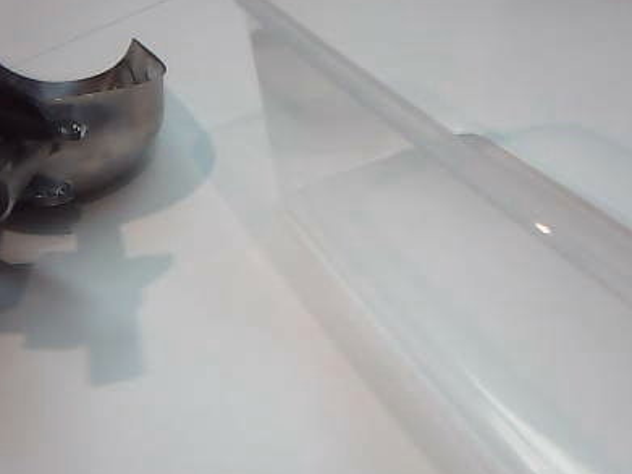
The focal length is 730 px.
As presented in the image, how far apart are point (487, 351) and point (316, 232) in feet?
0.344

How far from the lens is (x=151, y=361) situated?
28.3 cm

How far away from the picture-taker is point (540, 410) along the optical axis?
0.809 feet

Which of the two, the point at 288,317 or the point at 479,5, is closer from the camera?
the point at 288,317

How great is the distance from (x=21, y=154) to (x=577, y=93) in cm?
24.6

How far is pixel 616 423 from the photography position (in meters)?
0.237

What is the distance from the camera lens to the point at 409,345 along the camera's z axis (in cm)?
27.7

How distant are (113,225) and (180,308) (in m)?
0.074

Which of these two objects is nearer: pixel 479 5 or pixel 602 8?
pixel 602 8

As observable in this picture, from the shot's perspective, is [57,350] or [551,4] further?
[551,4]

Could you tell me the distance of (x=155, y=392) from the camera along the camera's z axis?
0.270 metres

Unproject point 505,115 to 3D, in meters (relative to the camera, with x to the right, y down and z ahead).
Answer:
(0.099, -0.063, 0.389)

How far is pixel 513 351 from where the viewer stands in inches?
10.32

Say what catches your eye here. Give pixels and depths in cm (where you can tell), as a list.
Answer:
- scoop (105, 125): 34.4 cm
- box (534, 222)

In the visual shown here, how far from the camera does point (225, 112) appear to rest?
0.440m

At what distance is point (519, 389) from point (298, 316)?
9.2 centimetres

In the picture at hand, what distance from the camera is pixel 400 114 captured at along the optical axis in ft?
0.680

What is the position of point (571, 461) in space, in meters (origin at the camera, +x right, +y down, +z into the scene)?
(0.082, 0.072, 0.230)
